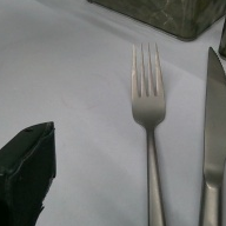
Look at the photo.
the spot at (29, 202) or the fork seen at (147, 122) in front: the spot at (29, 202)
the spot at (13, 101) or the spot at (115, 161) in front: the spot at (115, 161)
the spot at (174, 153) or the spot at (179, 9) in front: the spot at (174, 153)
